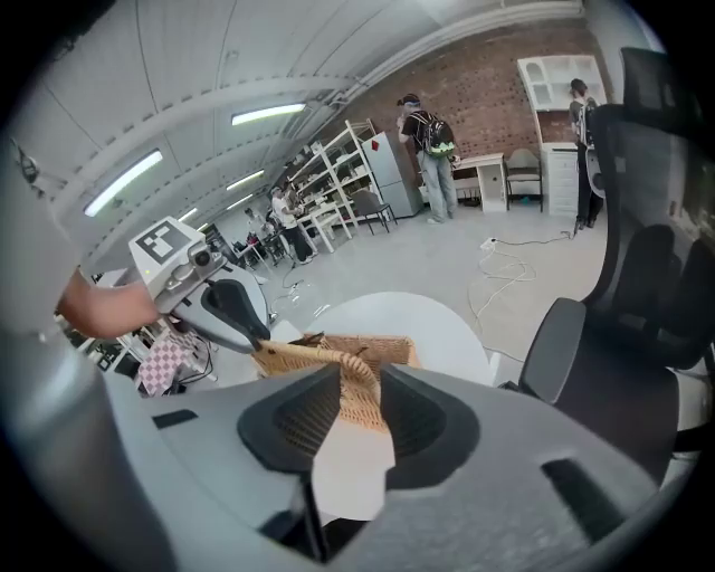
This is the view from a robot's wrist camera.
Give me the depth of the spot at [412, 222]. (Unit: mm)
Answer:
Maybe 2756 millimetres.
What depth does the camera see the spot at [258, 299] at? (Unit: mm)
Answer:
Somewhere near 177 millimetres.
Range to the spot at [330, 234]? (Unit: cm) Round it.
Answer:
I'd estimate 403 centimetres.
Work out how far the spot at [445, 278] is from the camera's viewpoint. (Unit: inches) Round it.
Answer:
56 inches from the camera.
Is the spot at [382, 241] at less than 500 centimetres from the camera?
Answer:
yes
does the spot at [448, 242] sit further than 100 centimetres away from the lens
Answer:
yes
